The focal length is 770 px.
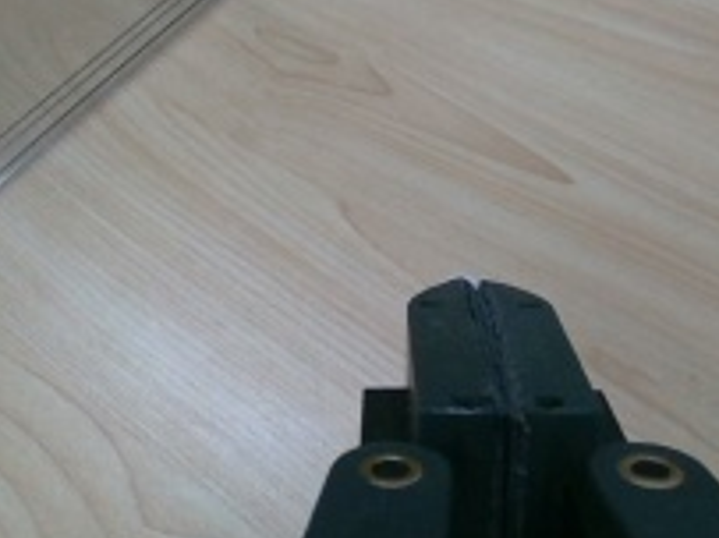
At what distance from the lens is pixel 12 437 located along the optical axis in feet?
0.70

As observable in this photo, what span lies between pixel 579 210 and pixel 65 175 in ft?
0.56

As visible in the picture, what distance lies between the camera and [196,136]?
0.27 metres

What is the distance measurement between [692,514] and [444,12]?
26.4cm

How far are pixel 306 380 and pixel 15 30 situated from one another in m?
0.19

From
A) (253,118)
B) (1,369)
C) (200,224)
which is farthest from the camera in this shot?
(253,118)

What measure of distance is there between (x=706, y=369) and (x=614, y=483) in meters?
0.16

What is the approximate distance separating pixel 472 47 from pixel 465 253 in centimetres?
9.2

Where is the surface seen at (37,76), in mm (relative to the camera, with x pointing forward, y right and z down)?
(289, -117, -70)

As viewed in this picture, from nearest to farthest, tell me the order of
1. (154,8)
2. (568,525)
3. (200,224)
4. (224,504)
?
(568,525) < (224,504) < (200,224) < (154,8)

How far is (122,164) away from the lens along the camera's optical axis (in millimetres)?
265

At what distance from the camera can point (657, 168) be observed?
0.826 ft

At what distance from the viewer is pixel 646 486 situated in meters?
0.07

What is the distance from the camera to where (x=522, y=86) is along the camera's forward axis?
0.902 feet

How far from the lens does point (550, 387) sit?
0.09m

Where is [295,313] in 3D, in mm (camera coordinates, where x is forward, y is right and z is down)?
(230, -18, 13)

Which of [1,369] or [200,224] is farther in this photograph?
[200,224]

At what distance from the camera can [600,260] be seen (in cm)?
23.4

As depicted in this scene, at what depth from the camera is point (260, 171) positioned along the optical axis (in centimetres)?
26.0

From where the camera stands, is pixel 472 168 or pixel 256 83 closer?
pixel 472 168

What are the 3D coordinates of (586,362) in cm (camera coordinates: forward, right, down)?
(21.6, 6.5, 2.7)

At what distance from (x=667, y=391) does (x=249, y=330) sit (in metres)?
0.12
